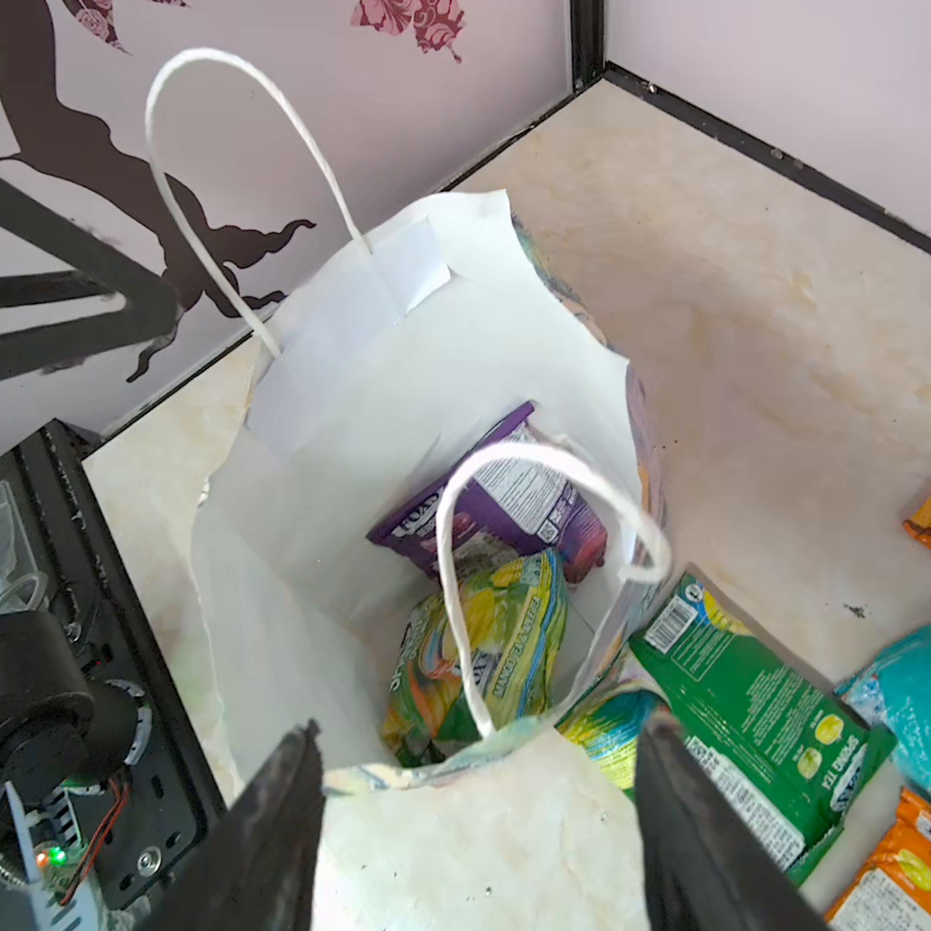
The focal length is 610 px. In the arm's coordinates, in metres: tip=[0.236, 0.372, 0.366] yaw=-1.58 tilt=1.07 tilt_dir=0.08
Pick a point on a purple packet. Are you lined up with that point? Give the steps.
Purple packet: at (526, 511)
Spot straight below the gripper: (564, 823)
Gap right in the image ≈ -0.007 m
Gap up in the image ≈ 0.164 m
Image right, in the arm's axes = (cos(yaw), sin(yaw)) = (cos(-1.58), sin(-1.58)) = (-0.009, -1.000)
Image up, in the arm's axes = (-sin(yaw), cos(yaw)) = (1.000, -0.009)
Move = gap right · image right + gap up · image up = -0.007 · (-0.009, -1.000) + 0.164 · (1.000, -0.009) = (0.164, 0.006) m
New position = tip + move = (0.236, 0.372) + (0.164, 0.006) = (0.400, 0.378) m
Distance to move = √(0.164² + 0.006²) = 0.164 m
Lined up (within 0.02 m)? 0.164 ≥ 0.02, so no
